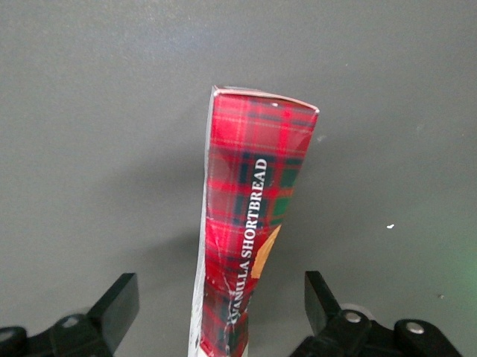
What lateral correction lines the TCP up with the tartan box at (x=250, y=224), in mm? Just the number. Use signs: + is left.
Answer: -16
